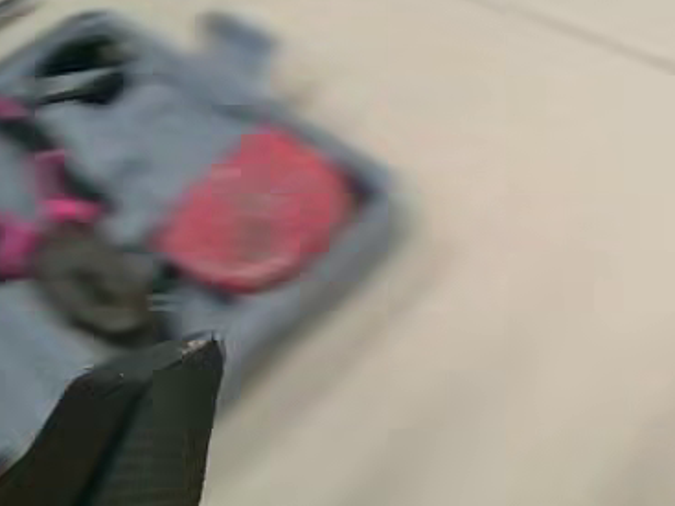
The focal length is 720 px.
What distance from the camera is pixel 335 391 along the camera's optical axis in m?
0.206

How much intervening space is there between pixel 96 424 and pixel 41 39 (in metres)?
0.304

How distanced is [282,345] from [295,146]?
0.072 meters

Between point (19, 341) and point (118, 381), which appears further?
point (19, 341)

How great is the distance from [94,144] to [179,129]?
3.4cm

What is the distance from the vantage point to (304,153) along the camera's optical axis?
24.9 centimetres

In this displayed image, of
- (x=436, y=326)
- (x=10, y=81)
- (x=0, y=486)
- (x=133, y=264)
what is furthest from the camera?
(x=10, y=81)

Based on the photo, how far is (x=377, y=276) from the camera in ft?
0.751

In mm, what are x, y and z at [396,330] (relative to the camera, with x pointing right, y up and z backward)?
(18, -23, -215)

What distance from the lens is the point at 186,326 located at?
22.4cm

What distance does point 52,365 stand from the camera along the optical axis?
0.725 feet

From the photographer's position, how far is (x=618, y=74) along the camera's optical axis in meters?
0.272

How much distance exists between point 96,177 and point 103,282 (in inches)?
2.12

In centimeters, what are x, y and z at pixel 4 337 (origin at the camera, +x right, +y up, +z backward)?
(-10.2, -2.7, -23.0)

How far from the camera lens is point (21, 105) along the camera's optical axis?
12.30 inches

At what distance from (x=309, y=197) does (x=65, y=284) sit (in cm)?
8.3

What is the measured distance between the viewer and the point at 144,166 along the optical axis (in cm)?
27.3

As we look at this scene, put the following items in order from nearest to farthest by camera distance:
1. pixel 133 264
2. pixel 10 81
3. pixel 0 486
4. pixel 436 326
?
pixel 0 486 < pixel 436 326 < pixel 133 264 < pixel 10 81

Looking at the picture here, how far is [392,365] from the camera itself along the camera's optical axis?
207 mm

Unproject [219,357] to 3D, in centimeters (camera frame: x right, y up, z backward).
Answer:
(-1.7, -1.5, -10.4)

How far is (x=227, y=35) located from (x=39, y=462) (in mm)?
267

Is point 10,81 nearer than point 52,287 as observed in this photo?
No

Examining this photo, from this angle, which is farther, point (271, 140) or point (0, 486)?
point (271, 140)
